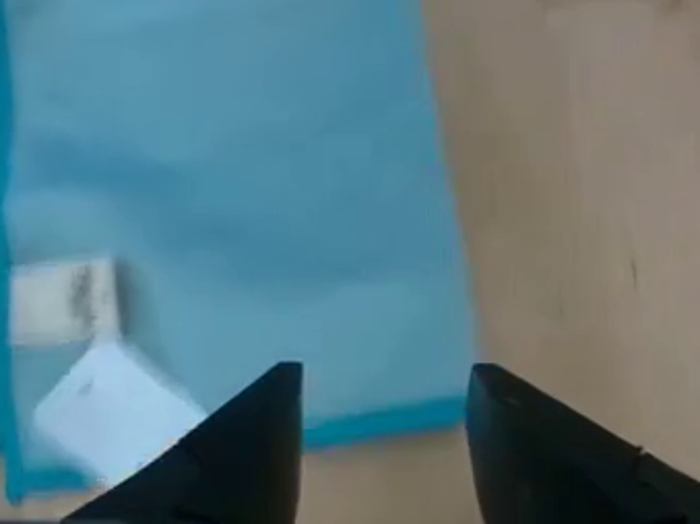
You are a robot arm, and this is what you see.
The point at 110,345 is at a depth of 21.9 cm.
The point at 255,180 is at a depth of 23.0 cm.
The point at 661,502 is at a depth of 6.2 cm.
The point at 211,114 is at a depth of 24.0 cm.
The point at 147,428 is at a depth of 20.9 cm.
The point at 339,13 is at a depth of 24.7 cm.
